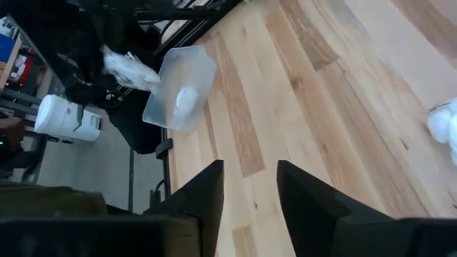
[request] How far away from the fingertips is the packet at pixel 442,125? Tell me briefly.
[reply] Around 238 millimeters, I'd say.
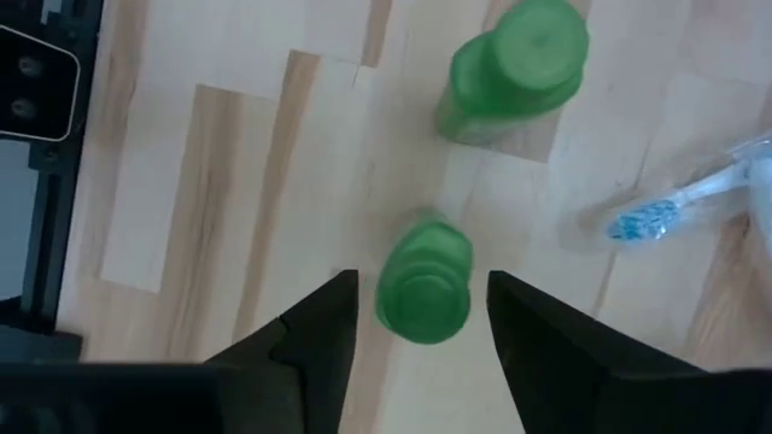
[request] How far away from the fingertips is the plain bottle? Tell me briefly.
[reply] Around 60 millimeters, I'd say.
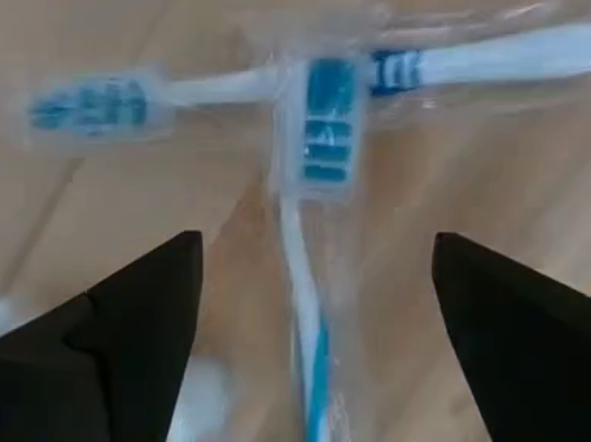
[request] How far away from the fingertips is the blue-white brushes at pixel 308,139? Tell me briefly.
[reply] Around 27 millimeters, I'd say.
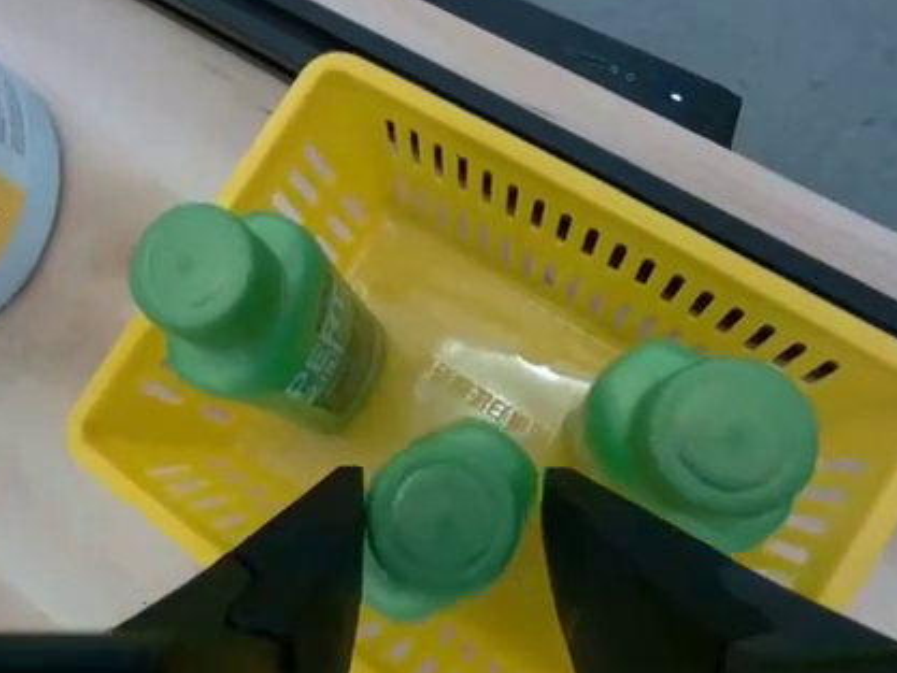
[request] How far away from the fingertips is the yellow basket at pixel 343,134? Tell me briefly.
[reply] Around 108 millimeters, I'd say.
